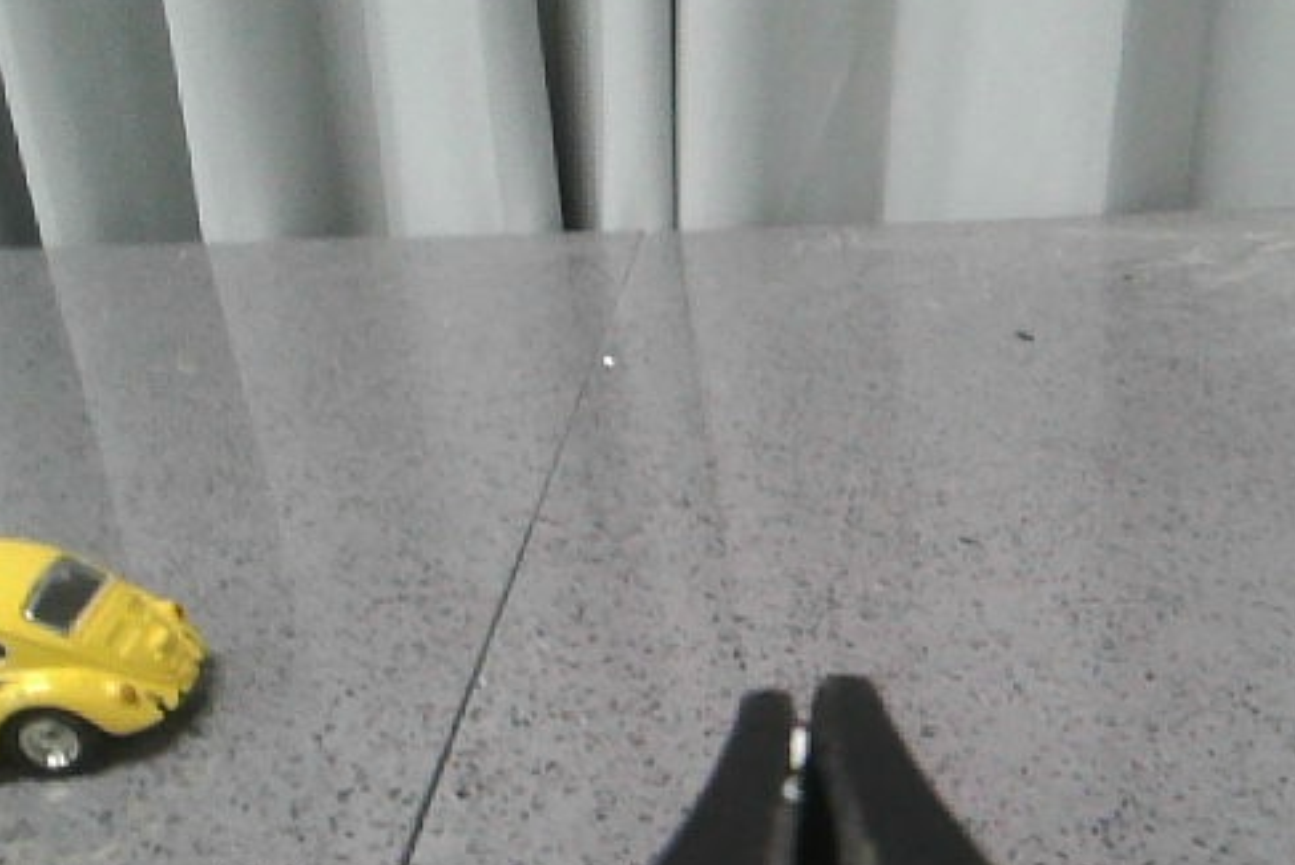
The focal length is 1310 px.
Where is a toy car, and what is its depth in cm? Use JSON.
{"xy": [75, 656], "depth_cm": 27.4}
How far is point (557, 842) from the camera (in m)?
0.253
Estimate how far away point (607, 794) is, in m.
0.265
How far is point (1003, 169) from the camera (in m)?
0.699
